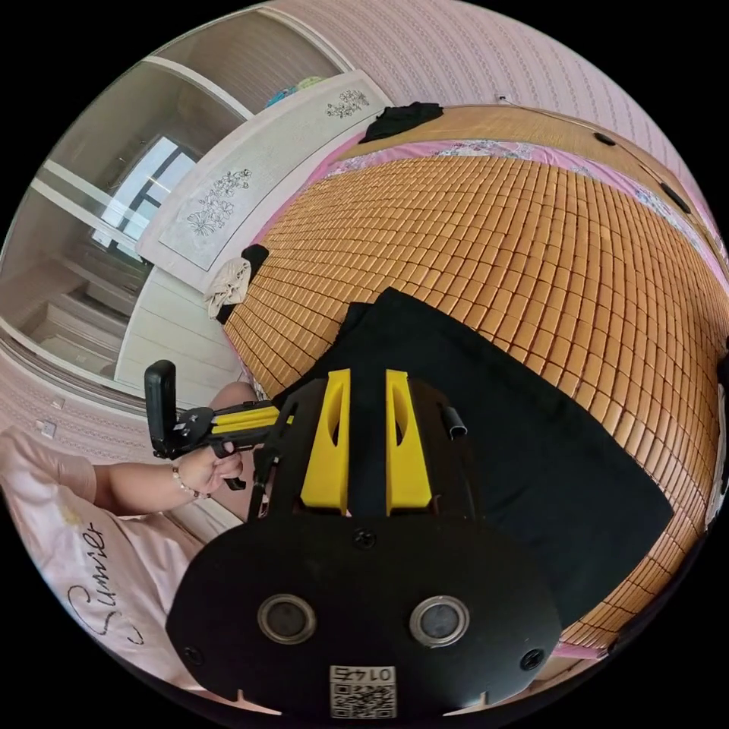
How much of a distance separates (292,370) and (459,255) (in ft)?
1.305

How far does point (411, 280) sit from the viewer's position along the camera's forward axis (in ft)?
1.192

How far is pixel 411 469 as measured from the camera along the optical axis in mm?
67

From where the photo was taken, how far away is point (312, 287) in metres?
0.496

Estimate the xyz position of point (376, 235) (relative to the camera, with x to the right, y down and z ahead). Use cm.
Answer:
(3.1, -32.6, 45.8)

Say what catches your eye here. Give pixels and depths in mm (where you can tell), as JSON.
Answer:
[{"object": "folded black pants", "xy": [501, 425], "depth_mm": 210}, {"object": "dark cloth", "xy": [400, 114]}]

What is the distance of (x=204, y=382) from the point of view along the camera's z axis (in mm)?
1397

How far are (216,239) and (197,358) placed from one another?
85.8 centimetres

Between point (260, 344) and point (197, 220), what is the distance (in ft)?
3.262

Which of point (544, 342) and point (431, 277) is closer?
point (544, 342)

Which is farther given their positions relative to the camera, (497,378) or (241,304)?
(241,304)

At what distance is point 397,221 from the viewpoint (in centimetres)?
43.7

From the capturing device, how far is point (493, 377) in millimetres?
233

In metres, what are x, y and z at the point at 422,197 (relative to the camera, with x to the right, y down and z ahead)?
(0.150, -0.437, 0.427)

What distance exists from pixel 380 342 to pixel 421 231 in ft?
0.909

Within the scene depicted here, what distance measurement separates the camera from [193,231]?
0.786 meters

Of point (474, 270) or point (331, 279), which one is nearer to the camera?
point (474, 270)

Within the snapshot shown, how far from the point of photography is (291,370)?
1.431 ft
